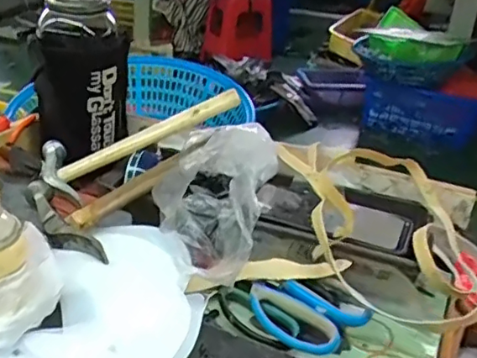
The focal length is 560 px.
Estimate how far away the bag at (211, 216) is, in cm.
57.9
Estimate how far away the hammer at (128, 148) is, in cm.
62.9
